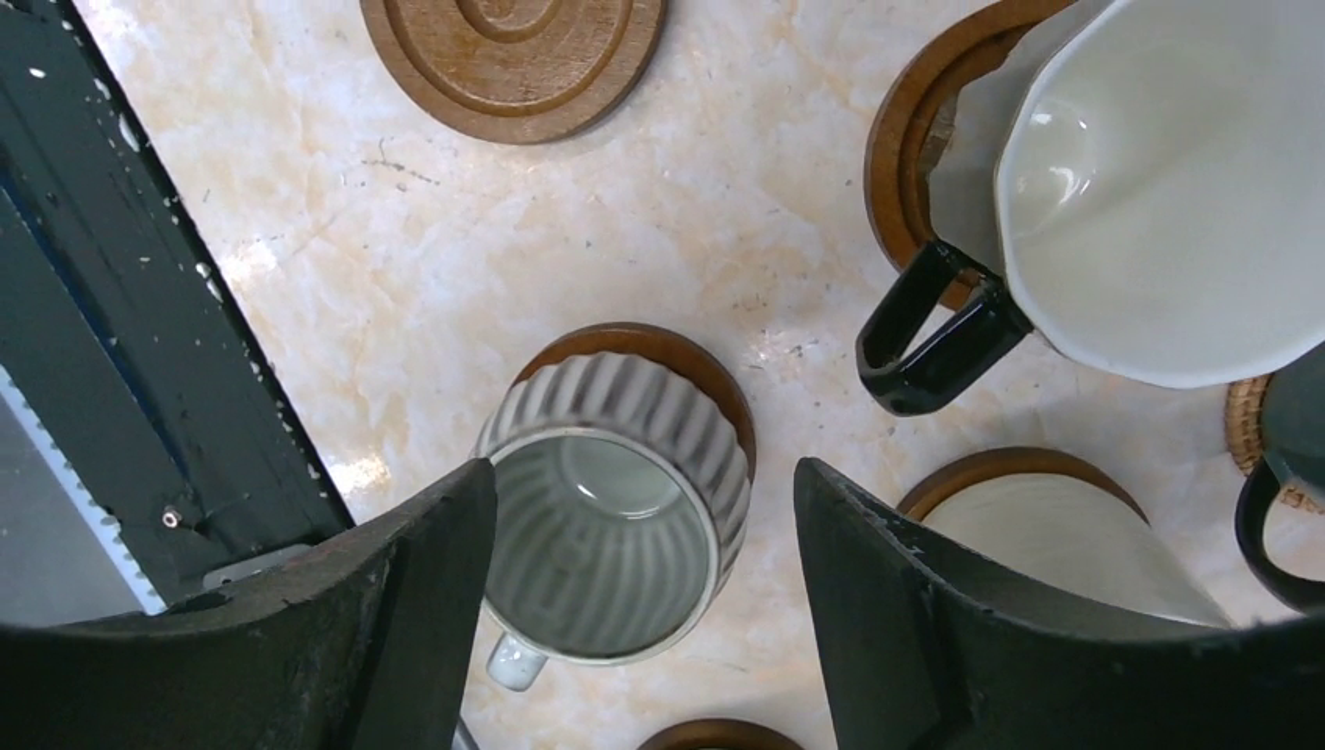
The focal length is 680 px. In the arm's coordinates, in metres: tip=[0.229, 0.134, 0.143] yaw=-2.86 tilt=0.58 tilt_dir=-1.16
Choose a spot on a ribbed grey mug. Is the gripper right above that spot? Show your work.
Ribbed grey mug: pixel (632, 546)
Where the gripper would land: (671, 362)
Gap right in the image ~ -0.016 m
Gap up in the image ~ -0.085 m
Image right, in the arm's axes = (cos(yaw), sin(yaw)) = (cos(-2.86), sin(-2.86)) = (-0.961, -0.278)
Image up, in the arm's axes = (-sin(yaw), cos(yaw)) = (0.278, -0.961)
Move = gap right * image right + gap up * image up = -0.016 * (-0.961, -0.278) + (-0.085) * (0.278, -0.961) = (-0.008, 0.086) m
Target = tip + move = (0.229, 0.134) + (-0.008, 0.086) = (0.221, 0.220) m
Distance to move = sqrt((-0.008)**2 + 0.086**2) = 0.086 m
Lined up (within 0.02 m)? 0.086 >= 0.02, so no
